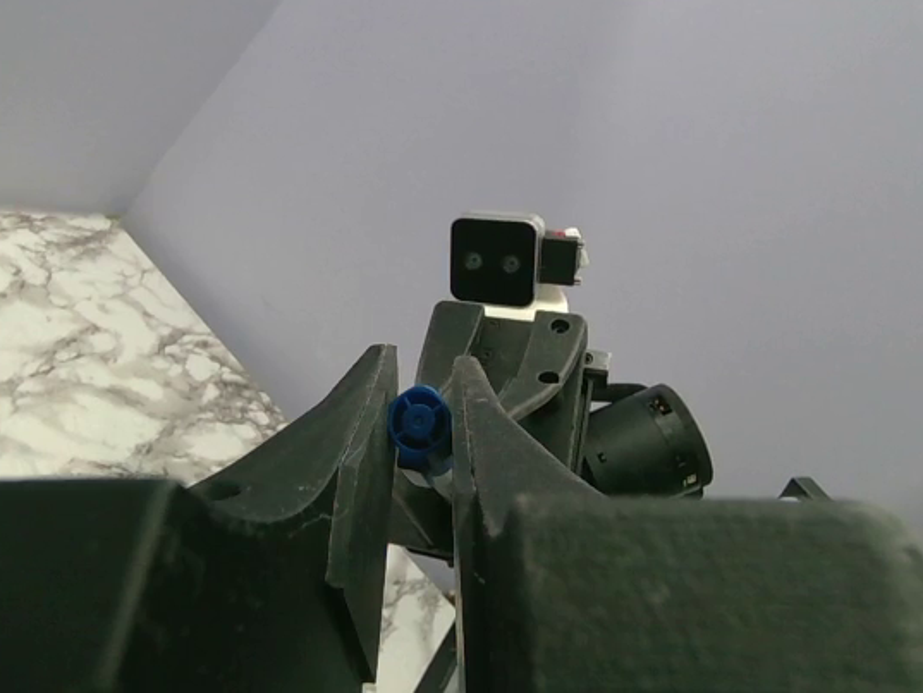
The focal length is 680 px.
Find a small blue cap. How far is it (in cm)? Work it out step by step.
Location: (420, 422)
Edge pixels: (420, 386), (420, 470)
Size in the image = 470 - 386 = 84 px
Physical size: about 1.6 cm
Depth = focal length * physical size / size in the image = 680 * 1.6 / 84 = 13.0 cm
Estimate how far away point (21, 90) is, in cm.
69.8
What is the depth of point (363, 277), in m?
0.876
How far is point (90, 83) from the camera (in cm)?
75.8
